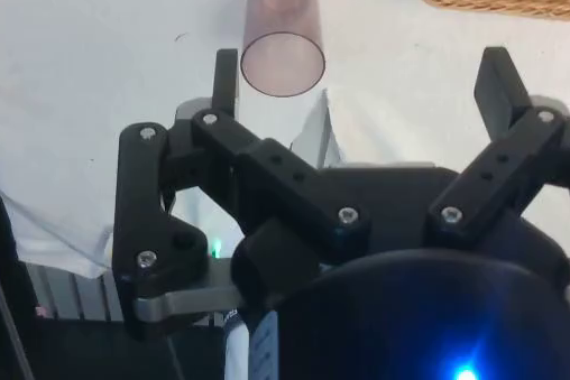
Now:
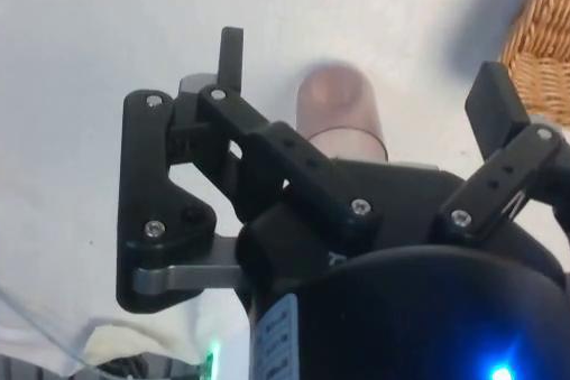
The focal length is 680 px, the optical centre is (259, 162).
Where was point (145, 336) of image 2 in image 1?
hidden
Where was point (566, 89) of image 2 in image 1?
out of view
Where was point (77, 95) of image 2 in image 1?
[51, 25]
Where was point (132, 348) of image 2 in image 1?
hidden
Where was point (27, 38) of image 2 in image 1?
out of view
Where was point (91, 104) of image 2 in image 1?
[65, 32]
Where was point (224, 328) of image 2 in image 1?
[225, 226]
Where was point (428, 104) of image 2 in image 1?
[374, 1]
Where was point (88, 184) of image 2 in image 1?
[77, 106]
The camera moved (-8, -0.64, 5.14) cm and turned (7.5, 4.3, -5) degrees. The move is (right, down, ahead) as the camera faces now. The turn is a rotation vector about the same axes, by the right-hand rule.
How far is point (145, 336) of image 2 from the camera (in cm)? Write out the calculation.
Match in image 1: hidden, so can't triangulate
Depth by eye ≈ 81.4 cm
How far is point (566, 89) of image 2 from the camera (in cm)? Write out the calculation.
Match in image 1: out of view, so can't triangulate
Depth by eye ≈ 53.3 cm
